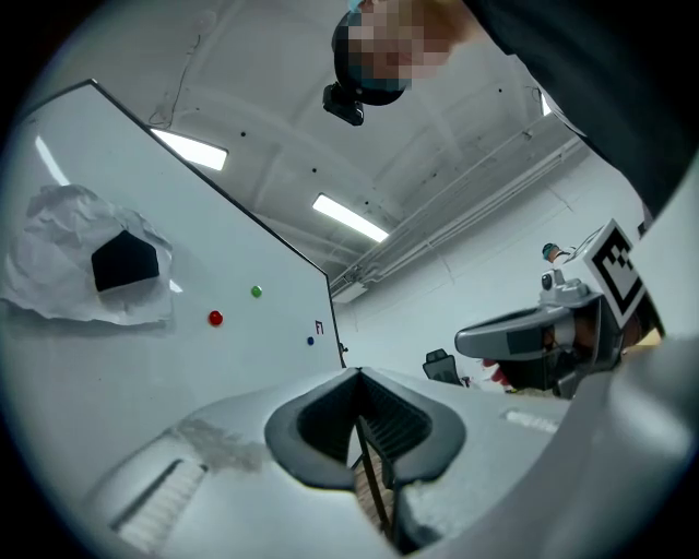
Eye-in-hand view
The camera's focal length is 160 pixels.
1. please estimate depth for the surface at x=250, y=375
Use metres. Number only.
0.30
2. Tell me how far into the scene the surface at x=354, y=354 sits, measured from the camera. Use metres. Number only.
3.86
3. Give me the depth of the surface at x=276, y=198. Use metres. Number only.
2.35
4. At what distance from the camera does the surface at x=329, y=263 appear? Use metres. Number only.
3.86
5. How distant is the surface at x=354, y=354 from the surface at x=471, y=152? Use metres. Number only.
4.96
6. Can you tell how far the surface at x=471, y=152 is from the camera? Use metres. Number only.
2.15
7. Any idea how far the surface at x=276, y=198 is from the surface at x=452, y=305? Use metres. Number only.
3.50
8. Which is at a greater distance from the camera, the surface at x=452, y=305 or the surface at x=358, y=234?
surface at x=358, y=234
